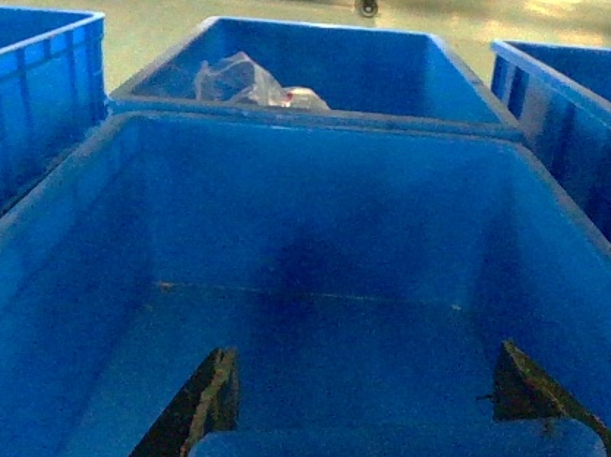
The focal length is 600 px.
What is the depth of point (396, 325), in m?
0.495
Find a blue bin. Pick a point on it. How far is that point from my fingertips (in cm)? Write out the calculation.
Where the fingertips would meet: pixel (366, 377), depth ≈ 10.0 cm
Blue bin: pixel (437, 88), depth ≈ 78.7 cm
Ahead = object depth - fingertip depth = 78.7 - 10.0 = 68.7 cm
Right of the fingertips ≈ 15.4 cm
Down from the fingertips ≈ -23.0 cm
Straight-line distance = sqrt(ahead^2 + right^2 + down^2) = sqrt(68.7^2 + 15.4^2 + (-23.0)^2) = 74.1 cm
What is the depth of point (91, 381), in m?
0.402
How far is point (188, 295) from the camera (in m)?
0.514
